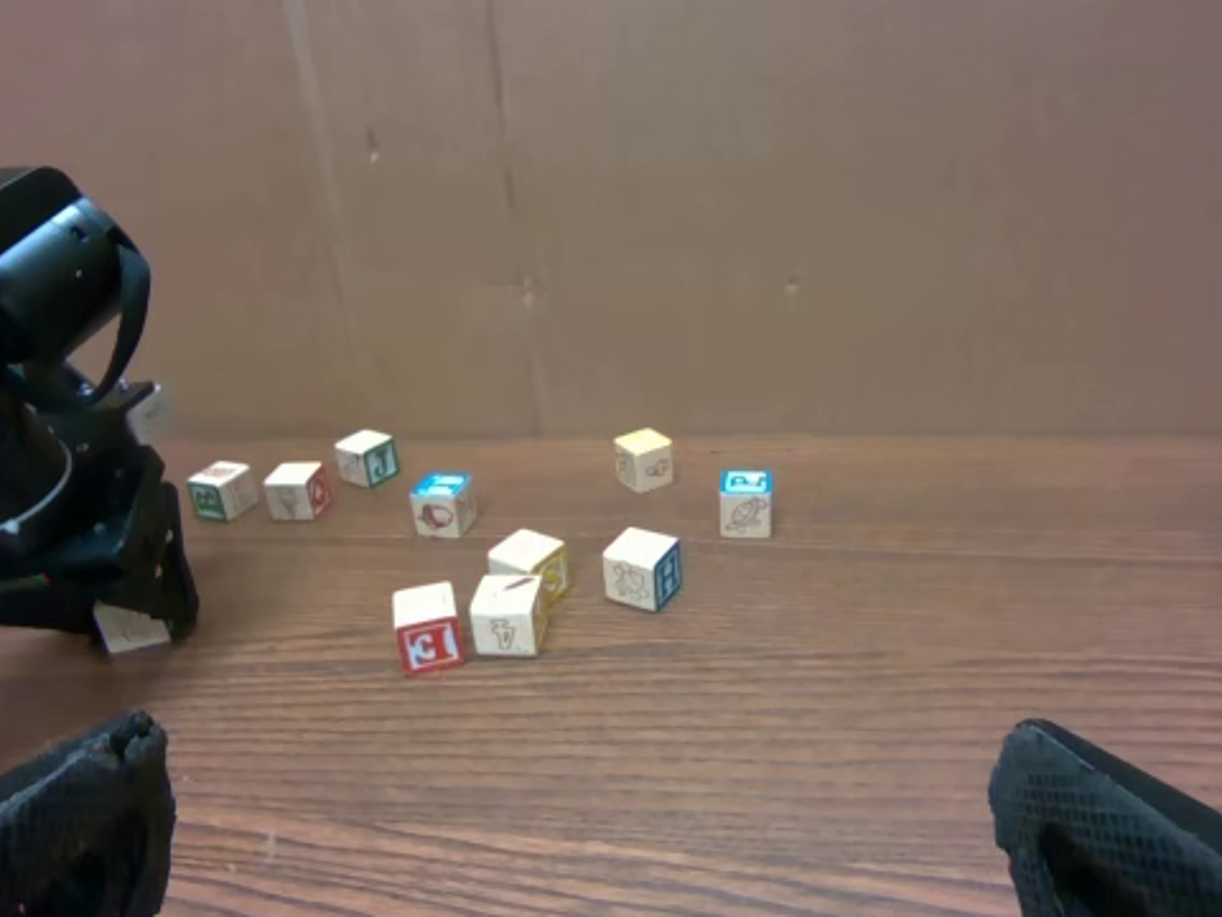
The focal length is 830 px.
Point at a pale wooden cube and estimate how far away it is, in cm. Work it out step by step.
Location: (533, 551)
Edges: (501, 542), (569, 583)
Span in the image = √((569 - 501)² + (583 - 542)²) = 79 px
True span ≈ 4.3 cm
Distance from the camera = focal length · true span / span in the image = 830 · 4.3 / 79 = 45.2 cm
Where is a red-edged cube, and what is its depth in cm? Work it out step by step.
Location: (423, 607)
Edges: (419, 586), (434, 669)
Span in the image = √((434 - 419)² + (669 - 586)²) = 84 px
True span ≈ 4.1 cm
Distance from the camera = focal length · true span / span in the image = 830 · 4.1 / 84 = 40.5 cm
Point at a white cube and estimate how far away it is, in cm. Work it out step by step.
Location: (645, 551)
Edges: (604, 569), (681, 569)
Span in the image = 681 - 604 = 77 px
True span ≈ 4.1 cm
Distance from the camera = focal length · true span / span in the image = 830 · 4.1 / 77 = 44.2 cm
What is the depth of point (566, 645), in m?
0.41
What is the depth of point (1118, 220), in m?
0.51
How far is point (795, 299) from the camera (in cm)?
56.8
